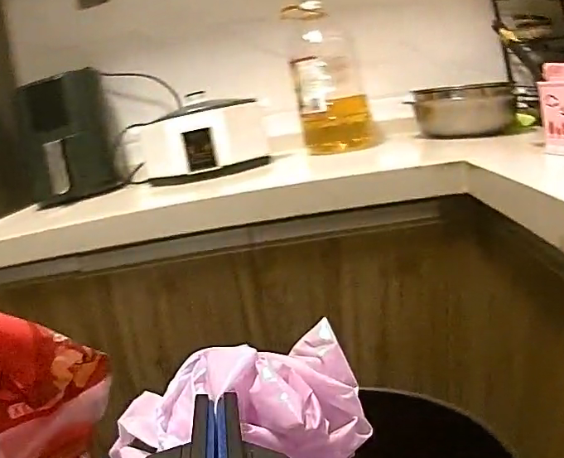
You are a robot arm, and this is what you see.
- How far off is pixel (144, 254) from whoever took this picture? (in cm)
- ~78.3 cm
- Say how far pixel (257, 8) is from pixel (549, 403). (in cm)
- ~109.6 cm
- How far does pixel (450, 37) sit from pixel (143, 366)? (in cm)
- ~107.6 cm
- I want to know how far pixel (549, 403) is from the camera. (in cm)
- ~51.4 cm
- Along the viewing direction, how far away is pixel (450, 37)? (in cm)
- ~120.5 cm
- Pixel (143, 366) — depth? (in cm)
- ~82.7 cm
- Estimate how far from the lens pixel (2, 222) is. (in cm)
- ~99.9 cm
